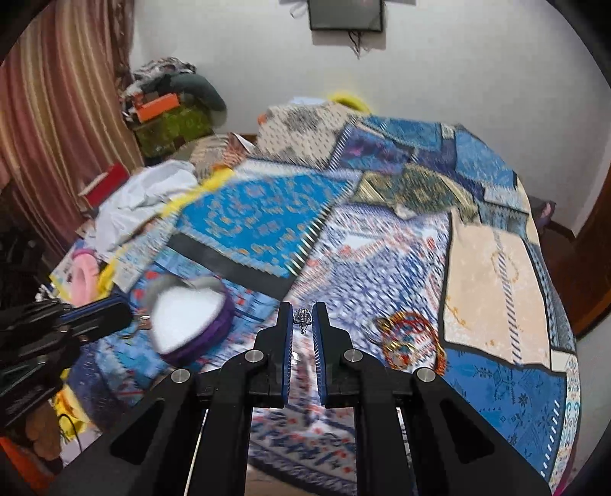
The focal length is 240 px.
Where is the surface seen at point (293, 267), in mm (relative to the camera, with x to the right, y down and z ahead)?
(-6, 17, 278)

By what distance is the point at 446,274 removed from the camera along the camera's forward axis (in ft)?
0.684

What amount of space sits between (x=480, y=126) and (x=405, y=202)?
1.250m

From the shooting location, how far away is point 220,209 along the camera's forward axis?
1.110 feet

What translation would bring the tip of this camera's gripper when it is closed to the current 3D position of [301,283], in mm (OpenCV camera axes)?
(2, -2, 130)

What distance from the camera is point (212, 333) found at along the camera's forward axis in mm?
201

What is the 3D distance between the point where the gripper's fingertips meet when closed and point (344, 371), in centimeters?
5.7

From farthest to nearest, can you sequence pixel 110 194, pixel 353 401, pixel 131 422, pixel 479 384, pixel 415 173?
pixel 110 194
pixel 415 173
pixel 479 384
pixel 353 401
pixel 131 422

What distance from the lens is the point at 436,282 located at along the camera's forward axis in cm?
20.2

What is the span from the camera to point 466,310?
184mm

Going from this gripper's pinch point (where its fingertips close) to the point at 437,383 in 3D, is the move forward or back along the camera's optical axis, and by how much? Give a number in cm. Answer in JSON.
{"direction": "back", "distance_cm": 7.0}

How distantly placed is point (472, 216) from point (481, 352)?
270mm

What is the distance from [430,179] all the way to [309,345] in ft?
1.341

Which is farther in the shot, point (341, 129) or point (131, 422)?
point (341, 129)

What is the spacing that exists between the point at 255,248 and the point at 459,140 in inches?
27.15

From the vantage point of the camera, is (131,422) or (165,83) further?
(165,83)

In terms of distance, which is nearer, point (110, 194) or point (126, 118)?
point (110, 194)

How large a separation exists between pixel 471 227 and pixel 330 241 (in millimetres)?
215

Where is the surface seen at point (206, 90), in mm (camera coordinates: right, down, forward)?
(-619, -1099, 1241)

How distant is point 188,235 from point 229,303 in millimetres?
143

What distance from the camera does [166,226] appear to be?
344 mm

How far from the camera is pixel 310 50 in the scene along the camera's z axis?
39.57 inches

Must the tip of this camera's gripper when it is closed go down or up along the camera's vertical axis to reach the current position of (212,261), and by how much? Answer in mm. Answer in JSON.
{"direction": "up", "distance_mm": 25}

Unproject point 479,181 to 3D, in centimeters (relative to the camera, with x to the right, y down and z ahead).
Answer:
(46.1, -18.1, 45.0)

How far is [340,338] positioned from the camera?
0.091 m

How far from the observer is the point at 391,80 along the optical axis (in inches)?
39.10

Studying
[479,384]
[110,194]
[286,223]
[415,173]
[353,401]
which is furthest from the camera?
[110,194]
